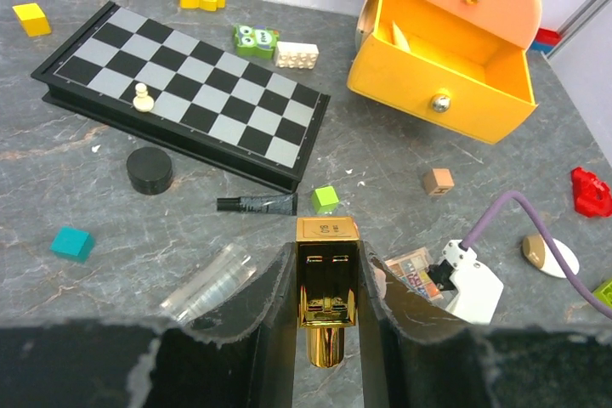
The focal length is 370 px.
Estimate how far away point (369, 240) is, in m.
0.48
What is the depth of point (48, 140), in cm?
40.7
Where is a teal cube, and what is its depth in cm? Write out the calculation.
Location: (73, 244)
Endpoints: (68, 258), (77, 229)
Apparent size = √((77 - 68)² + (258 - 229)²) = 30 px
Actual size ≈ 2.8 cm
Depth = focal length · actual size / apparent size = 370 · 2.8 / 30 = 34.5 cm
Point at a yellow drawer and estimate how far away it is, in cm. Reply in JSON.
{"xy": [476, 55], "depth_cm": 56.6}
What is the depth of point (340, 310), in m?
0.14
